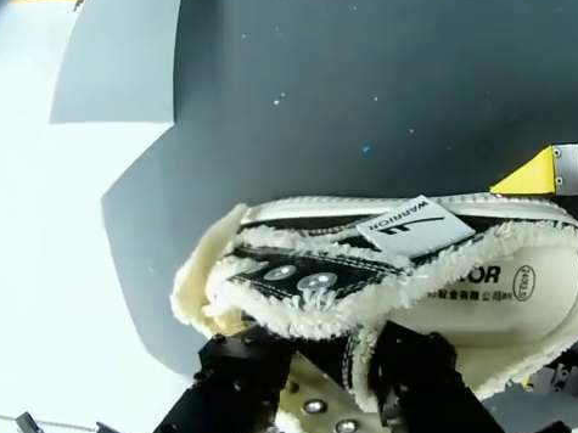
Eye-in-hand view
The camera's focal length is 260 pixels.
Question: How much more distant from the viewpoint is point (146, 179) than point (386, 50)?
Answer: 17.7 centimeters.

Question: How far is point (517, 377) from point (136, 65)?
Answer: 37.5 centimeters.

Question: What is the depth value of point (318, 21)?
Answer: 14.2 centimeters.

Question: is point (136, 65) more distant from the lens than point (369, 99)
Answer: Yes.

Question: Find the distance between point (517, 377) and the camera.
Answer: 6.1 centimeters.

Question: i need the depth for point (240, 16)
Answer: 18.0 centimeters.

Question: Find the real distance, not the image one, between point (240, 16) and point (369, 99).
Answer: 15.5 centimeters.

